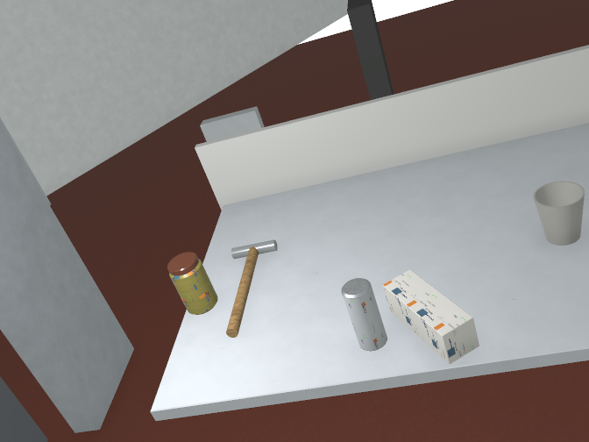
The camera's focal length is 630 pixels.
The jar seen at (x=192, y=283): how much farther than the box seen at (x=431, y=316) (cm)?
Answer:
28 cm
Could you tell me how far apart the jar seen at (x=192, y=283) and the surface at (x=278, y=356) really are (cm)?
Answer:
27 cm
Estimate the distance between the camera and the hammer seen at (x=245, y=280). I need it in cm.
Answer:
142 cm
What margin of depth does the surface at (x=570, y=244) have over the surface at (x=470, y=324) (cm)?
Answer:
18 cm
farther from camera: the surface at (x=242, y=248) or the surface at (x=278, y=356)?
Answer:
The surface at (x=242, y=248)
